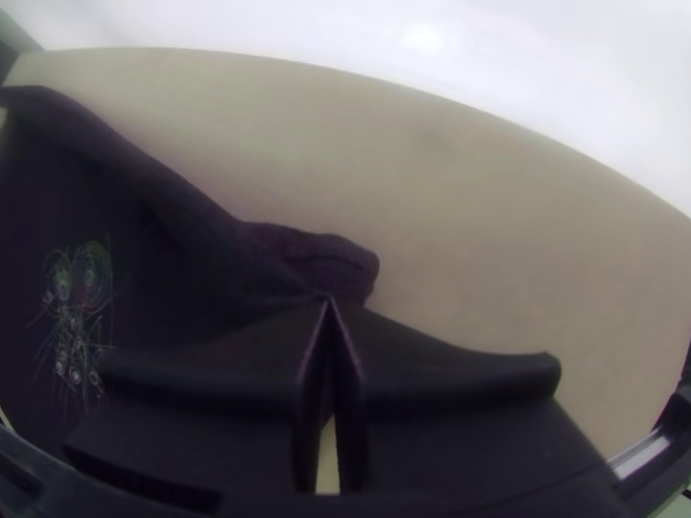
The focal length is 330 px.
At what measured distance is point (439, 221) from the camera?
217 millimetres

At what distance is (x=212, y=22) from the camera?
0.357m

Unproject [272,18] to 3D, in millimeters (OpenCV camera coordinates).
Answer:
(-92, -303, 330)

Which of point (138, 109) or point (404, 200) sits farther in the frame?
point (138, 109)

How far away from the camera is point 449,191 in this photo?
0.218 metres

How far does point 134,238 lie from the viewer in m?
0.234

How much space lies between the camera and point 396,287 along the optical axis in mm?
216

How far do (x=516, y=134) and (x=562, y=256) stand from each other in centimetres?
9.8

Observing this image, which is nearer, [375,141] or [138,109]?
[375,141]

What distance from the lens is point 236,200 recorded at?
0.234 m

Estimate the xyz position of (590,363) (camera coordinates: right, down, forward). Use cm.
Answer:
(18.8, 8.7, 19.3)

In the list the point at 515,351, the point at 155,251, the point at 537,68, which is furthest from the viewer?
the point at 537,68

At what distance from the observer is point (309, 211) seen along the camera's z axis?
228mm

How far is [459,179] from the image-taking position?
0.218 metres

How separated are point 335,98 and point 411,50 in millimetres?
171

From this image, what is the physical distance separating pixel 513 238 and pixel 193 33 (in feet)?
1.728

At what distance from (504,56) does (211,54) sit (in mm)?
302

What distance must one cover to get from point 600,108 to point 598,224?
18.3 cm

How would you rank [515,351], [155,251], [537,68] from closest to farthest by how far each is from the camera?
1. [515,351]
2. [155,251]
3. [537,68]

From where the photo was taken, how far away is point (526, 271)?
0.207m

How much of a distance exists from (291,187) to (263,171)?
26 millimetres

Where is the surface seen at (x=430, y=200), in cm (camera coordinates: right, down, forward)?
(5.9, -3.9, 21.9)

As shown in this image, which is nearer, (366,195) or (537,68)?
(366,195)
